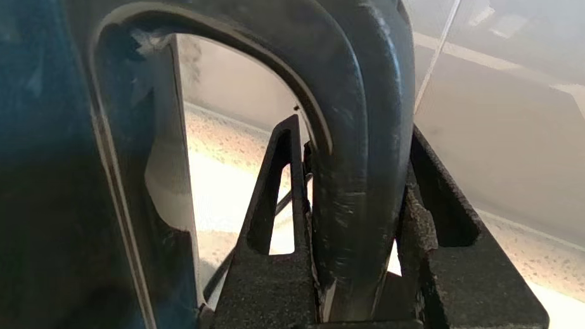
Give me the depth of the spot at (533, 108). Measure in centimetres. about 30.3 centimetres
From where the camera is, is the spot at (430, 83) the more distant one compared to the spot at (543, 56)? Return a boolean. true
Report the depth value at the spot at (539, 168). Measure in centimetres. about 32.7 centimetres
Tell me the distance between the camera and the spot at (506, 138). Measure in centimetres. about 32.5 centimetres
